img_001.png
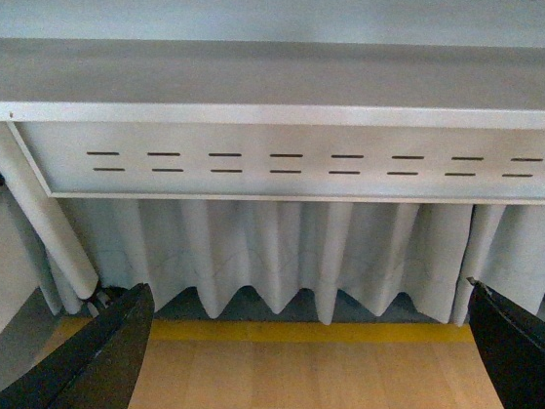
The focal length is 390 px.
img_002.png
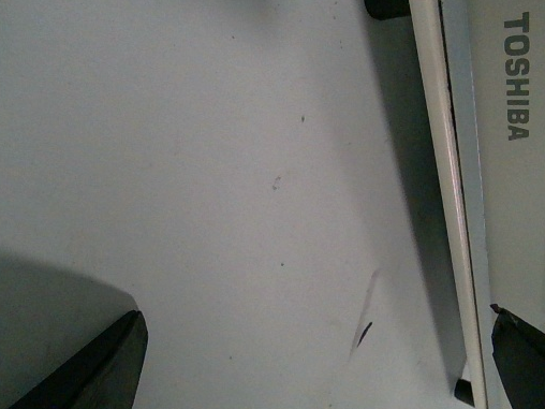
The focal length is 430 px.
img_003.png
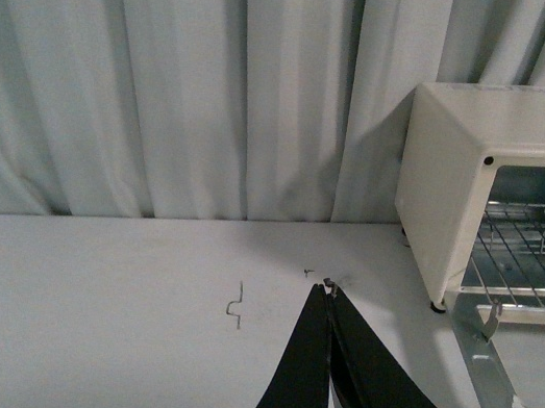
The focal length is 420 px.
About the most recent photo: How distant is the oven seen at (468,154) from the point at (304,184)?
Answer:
It's about 23.6 cm.
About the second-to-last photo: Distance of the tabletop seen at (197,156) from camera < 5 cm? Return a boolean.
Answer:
false
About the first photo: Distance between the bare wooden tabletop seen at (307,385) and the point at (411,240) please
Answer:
My estimate is 34.3 cm.
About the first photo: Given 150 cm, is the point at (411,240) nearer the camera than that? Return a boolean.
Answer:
true
